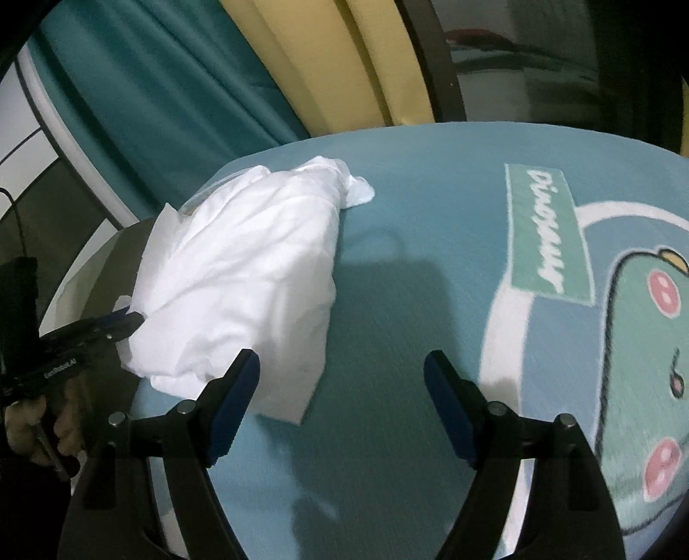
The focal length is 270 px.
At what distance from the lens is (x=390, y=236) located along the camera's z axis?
174mm

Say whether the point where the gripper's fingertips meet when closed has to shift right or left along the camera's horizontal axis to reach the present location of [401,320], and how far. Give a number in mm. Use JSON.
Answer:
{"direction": "right", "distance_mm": 33}

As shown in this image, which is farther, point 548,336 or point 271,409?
point 271,409

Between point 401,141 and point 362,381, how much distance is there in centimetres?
24.7

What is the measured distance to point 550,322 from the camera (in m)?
0.104

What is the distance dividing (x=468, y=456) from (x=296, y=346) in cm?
10.4

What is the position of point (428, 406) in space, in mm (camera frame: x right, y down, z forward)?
(42, 58, 113)

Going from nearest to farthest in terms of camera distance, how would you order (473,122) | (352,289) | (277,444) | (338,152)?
(277,444) < (352,289) < (473,122) < (338,152)

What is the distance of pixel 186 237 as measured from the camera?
225 mm

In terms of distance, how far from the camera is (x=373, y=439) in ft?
0.371

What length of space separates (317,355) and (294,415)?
0.124 feet

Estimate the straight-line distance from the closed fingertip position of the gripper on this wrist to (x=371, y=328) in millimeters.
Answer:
30

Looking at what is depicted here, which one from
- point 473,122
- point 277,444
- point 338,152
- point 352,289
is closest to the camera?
point 277,444

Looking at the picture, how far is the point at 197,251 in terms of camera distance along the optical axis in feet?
0.654

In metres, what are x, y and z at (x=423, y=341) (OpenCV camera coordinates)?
(0.044, 0.029, 0.133)

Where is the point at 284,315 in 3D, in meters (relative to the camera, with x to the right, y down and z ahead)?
(-0.032, 0.017, 0.145)

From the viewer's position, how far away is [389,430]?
0.113 meters

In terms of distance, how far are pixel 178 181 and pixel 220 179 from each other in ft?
0.602

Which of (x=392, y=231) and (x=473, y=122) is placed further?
(x=473, y=122)

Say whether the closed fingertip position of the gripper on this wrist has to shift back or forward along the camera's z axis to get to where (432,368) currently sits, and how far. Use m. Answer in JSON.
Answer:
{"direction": "back", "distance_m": 0.031}

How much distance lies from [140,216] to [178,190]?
12.0 cm

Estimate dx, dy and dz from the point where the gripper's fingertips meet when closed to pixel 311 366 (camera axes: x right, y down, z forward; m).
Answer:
(-0.018, 0.009, 0.014)

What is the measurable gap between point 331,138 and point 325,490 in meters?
0.399

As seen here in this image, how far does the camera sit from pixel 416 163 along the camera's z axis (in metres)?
0.214

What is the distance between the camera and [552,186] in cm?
13.5

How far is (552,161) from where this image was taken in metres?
0.149
